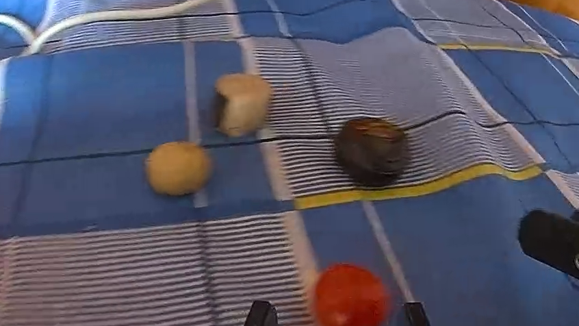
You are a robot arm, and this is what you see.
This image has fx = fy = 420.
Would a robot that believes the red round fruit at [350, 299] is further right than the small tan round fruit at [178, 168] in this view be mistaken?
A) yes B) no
B)
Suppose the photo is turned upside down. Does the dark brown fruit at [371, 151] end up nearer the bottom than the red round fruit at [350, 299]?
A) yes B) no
A)
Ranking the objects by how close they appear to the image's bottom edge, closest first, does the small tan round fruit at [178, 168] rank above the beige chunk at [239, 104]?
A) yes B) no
A)
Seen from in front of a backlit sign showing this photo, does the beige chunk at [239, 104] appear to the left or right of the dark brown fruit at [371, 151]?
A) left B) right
A)
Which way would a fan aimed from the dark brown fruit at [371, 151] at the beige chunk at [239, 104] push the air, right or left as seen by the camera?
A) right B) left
B)
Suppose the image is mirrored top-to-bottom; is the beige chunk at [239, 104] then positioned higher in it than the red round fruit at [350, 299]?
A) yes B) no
B)
